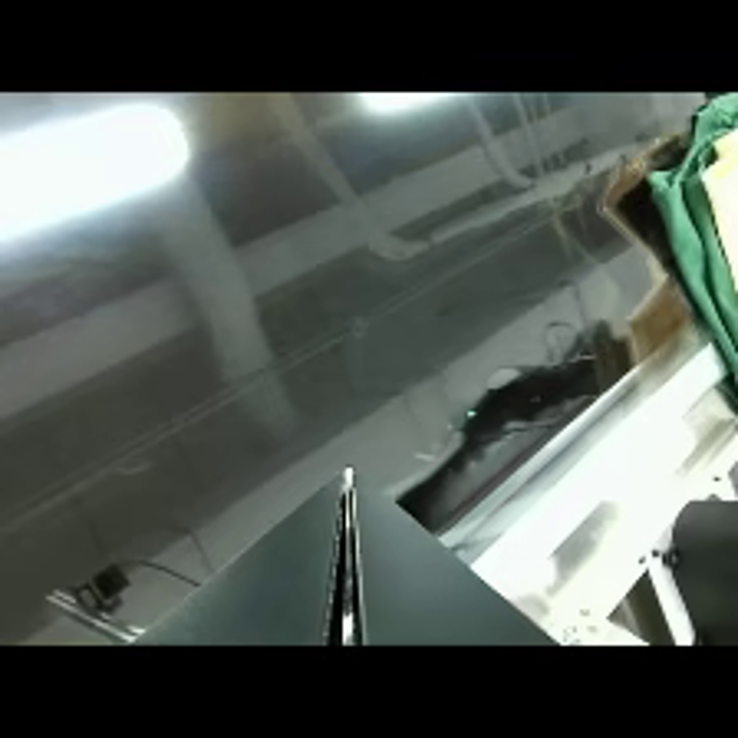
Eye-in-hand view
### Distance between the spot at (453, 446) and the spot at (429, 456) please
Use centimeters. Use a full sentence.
The actual distance between the spot at (453, 446) and the spot at (429, 456) is close to 2.4 centimeters.

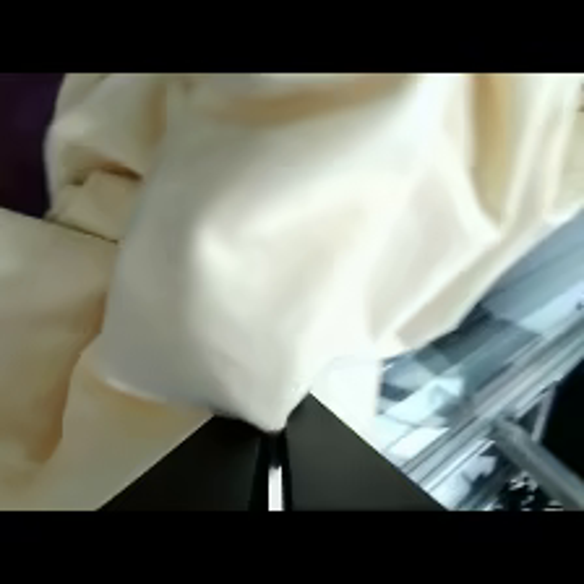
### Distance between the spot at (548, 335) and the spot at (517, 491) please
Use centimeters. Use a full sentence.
The actual distance between the spot at (548, 335) and the spot at (517, 491) is close to 20.4 centimeters.

